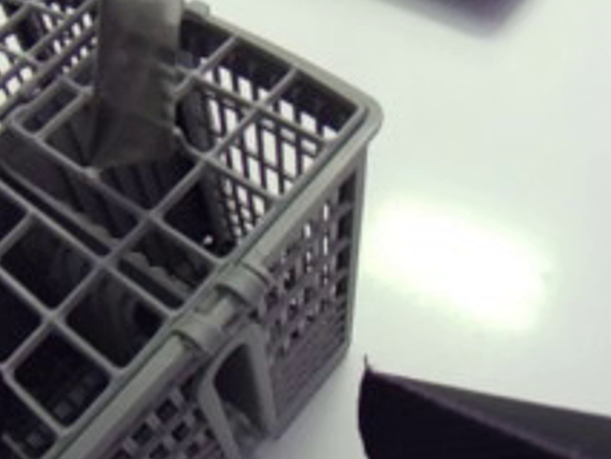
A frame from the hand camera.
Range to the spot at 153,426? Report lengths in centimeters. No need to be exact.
12 cm.
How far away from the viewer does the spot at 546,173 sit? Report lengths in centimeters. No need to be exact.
28 cm.
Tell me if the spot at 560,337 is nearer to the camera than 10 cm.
No.
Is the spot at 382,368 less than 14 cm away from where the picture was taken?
No.
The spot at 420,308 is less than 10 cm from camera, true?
No.
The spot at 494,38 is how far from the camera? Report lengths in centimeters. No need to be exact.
33 cm.
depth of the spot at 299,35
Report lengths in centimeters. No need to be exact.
34 cm.
